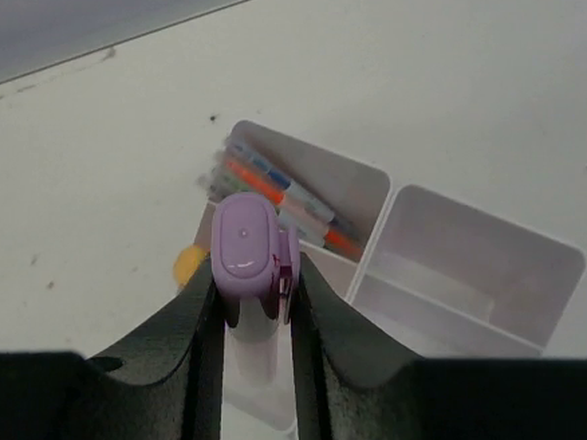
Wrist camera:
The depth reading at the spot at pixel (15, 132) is 458 mm.
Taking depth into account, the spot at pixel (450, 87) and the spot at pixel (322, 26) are 125 mm apart.
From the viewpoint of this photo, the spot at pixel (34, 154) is 449 mm away.
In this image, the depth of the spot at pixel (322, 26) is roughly 463 mm.
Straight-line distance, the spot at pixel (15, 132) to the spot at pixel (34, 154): 33 mm.
